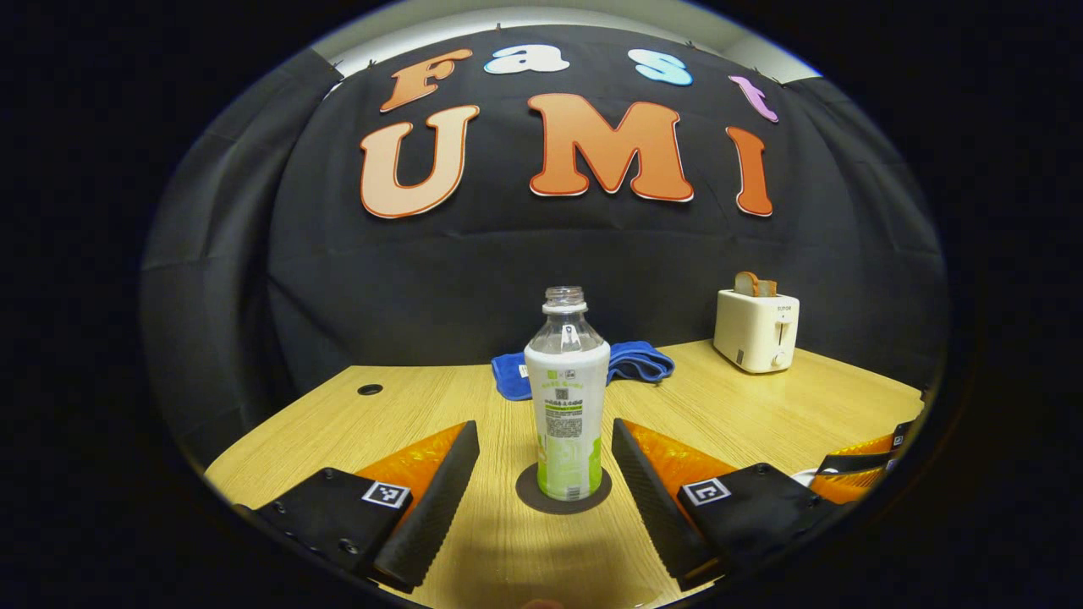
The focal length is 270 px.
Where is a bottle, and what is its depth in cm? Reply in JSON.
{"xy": [565, 352], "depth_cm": 15.4}
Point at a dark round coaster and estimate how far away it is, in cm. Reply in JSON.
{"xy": [528, 491], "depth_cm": 19.5}
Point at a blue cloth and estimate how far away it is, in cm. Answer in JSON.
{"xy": [640, 362], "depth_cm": 43.1}
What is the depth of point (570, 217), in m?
0.488
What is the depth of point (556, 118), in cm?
41.3
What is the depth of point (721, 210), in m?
0.480
